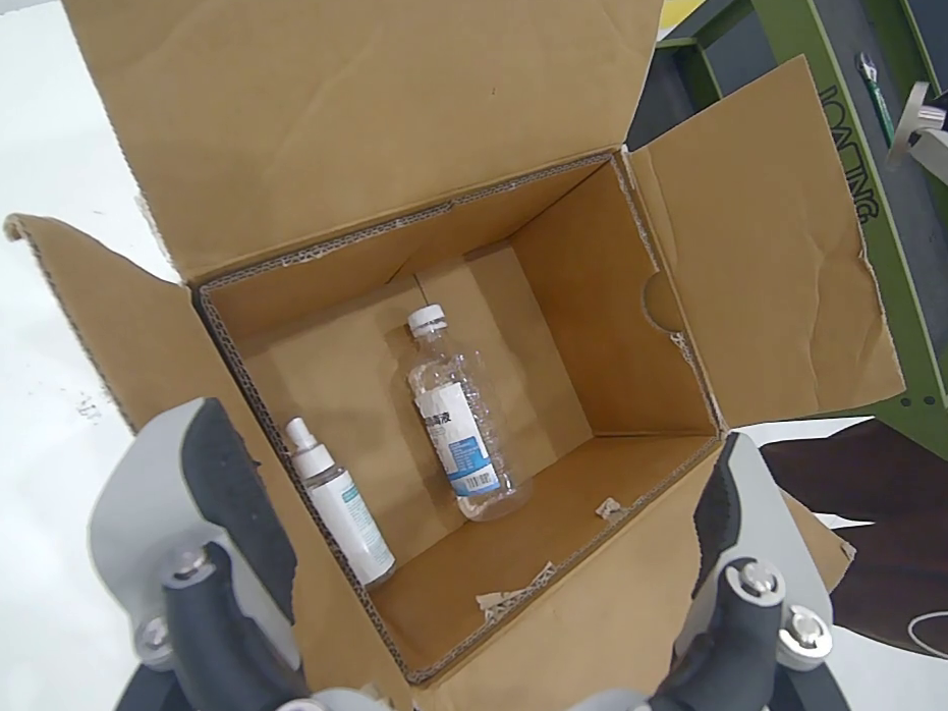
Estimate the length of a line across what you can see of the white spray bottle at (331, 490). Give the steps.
Physical size ≈ 13.8 cm
Endpoints: (293, 418), (379, 580)
Size in the image = sqrt((379 - 293)^2 + (580 - 418)^2) = 183 px
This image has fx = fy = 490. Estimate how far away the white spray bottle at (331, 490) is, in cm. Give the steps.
Distance from the camera = focal length * physical size / size in the image = 490 * 13.8 / 183 = 37.0 cm
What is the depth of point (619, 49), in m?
0.285
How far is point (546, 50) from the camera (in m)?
0.255
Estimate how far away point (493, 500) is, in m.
0.400
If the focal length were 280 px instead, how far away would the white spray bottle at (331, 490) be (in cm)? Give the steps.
Distance from the camera = focal length * physical size / size in the image = 280 * 13.8 / 183 = 21.1 cm
